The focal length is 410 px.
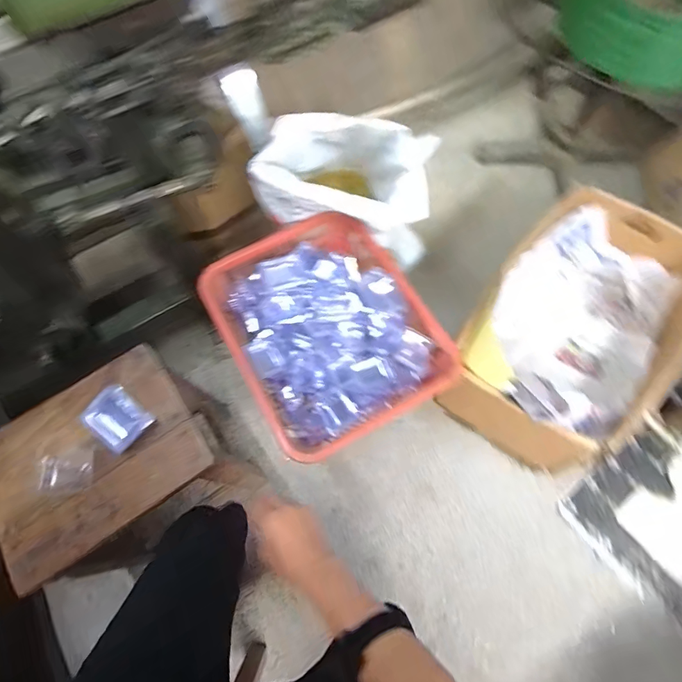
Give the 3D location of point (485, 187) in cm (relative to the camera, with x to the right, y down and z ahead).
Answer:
(51.3, -54.5, 147.2)

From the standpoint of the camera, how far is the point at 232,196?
124.3cm

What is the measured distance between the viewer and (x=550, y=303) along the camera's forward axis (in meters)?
1.06

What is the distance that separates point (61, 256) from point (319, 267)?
1.635 ft

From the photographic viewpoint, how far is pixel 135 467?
64.0cm

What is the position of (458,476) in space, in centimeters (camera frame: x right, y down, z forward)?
(30.8, 35.3, 108.2)

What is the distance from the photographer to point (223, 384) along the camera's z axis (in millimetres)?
1174

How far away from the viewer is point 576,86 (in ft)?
4.62

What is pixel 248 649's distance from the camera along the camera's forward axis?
94.9 cm

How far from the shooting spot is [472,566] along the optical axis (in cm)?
104.3

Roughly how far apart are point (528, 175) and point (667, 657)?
1489 millimetres

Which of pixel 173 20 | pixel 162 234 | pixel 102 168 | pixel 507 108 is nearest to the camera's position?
pixel 173 20

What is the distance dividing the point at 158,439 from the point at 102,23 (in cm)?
60.2

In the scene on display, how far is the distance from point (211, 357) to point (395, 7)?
932 mm

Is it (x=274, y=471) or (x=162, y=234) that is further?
(x=162, y=234)

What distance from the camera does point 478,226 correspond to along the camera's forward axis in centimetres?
145.8

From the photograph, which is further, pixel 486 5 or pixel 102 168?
pixel 486 5

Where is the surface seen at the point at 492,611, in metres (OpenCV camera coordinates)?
(0.370, 0.660, 1.009)

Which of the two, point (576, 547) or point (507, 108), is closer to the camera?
point (576, 547)

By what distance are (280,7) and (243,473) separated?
883 millimetres

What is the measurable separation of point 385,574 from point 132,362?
778 millimetres

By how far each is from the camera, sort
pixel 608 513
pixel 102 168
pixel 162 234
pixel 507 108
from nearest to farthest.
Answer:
pixel 102 168
pixel 608 513
pixel 162 234
pixel 507 108

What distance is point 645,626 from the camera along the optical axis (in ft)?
3.25
